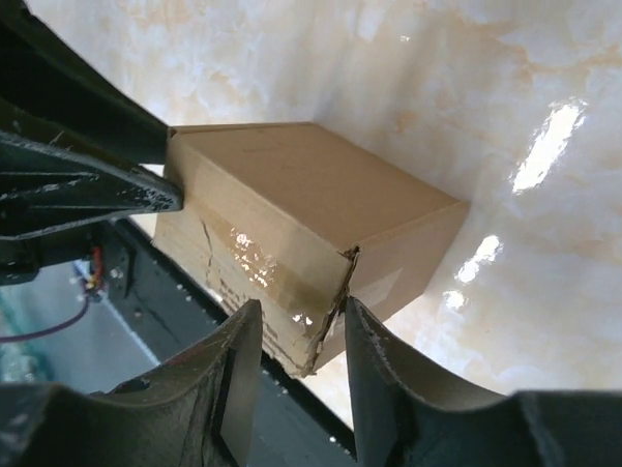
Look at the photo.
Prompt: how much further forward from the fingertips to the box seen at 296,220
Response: Still 2.2cm.

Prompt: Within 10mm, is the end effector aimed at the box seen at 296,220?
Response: No.

